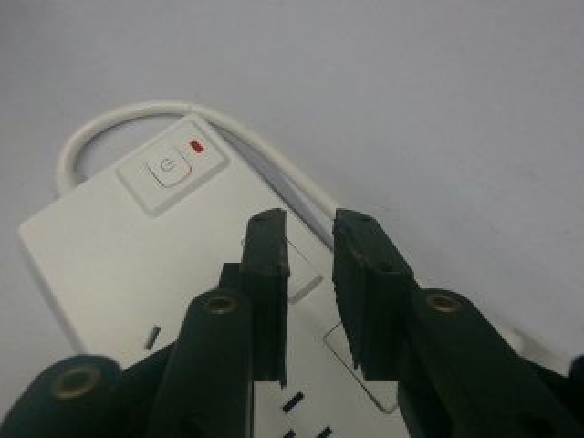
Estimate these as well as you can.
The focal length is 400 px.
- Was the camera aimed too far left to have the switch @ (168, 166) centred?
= no
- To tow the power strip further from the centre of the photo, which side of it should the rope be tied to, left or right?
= left
